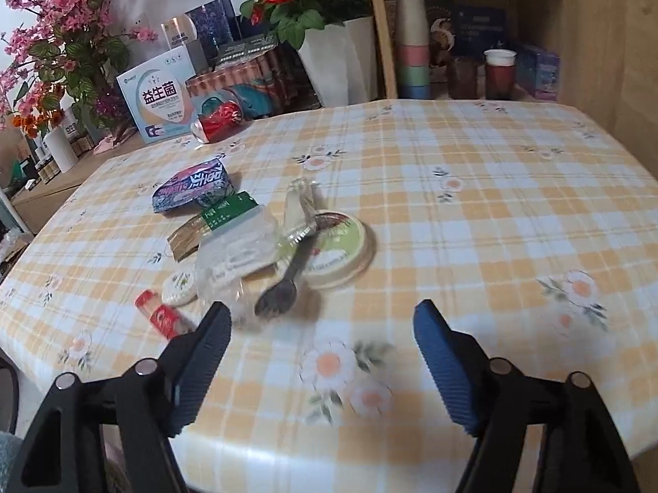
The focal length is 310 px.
Q: Trimming the picture strip by strip from its top, does the cup survive longer than the yogurt lid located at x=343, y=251?
A: No.
Q: If I'm facing the camera, should I look to my right or left of the cup to find the yogurt lid?
A: Right.
Q: If the photo were rotated 90 degrees counterclockwise, would the yogurt lid appear below or above the cup?
A: Below.
Q: Suppose a leash fixed at the camera lets a toy go as far as the cup at most. Could the toy get to the yogurt lid?
A: Yes.
Q: If a loop walks image rows from top to bottom, which of the cup or the yogurt lid does it hit first?
A: The cup.
